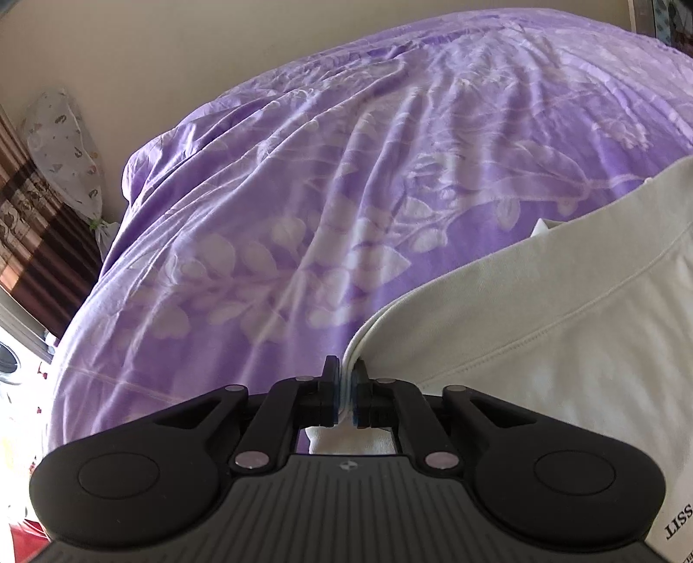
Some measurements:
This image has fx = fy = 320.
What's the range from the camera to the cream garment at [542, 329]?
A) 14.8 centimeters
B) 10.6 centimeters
A)
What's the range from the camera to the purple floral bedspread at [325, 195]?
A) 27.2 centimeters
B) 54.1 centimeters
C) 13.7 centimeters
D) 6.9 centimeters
A)
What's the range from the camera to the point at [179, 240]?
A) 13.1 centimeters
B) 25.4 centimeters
B)
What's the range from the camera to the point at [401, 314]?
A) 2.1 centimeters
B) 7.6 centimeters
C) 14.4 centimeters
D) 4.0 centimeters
C)
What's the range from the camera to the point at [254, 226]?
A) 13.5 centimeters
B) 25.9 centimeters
B)
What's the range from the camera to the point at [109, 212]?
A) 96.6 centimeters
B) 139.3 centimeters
B)
